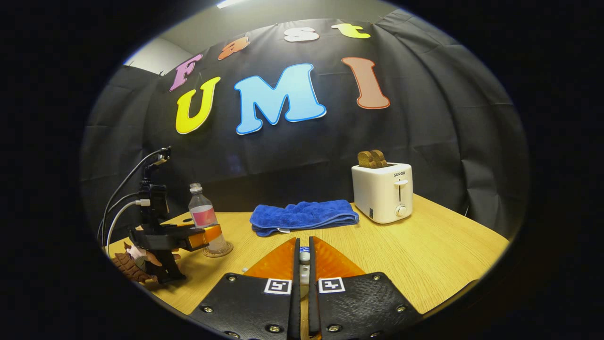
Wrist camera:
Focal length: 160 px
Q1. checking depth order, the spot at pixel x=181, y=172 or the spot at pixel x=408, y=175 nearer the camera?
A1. The spot at pixel x=408, y=175 is nearer the lens.

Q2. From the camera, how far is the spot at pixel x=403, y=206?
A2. It's roughly 31.6 centimeters from the lens.

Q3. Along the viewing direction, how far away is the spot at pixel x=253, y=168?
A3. I'd say 59.6 centimeters.

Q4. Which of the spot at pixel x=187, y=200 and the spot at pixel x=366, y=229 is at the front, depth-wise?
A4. The spot at pixel x=366, y=229.

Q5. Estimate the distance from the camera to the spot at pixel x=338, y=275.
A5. Estimated at 7.4 centimeters.

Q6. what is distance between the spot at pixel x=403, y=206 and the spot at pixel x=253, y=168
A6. Straight line: 55.2 centimeters.

